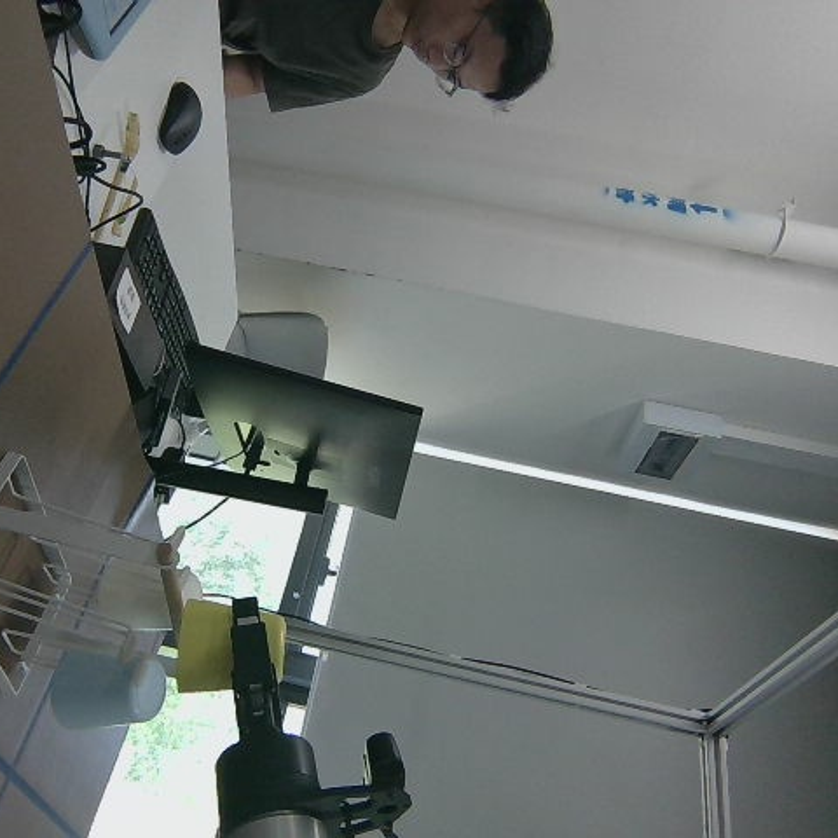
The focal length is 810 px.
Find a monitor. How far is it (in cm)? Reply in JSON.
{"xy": [309, 435], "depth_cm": 115.9}
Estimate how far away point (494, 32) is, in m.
1.48
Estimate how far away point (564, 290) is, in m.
2.38
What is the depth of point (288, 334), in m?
2.37
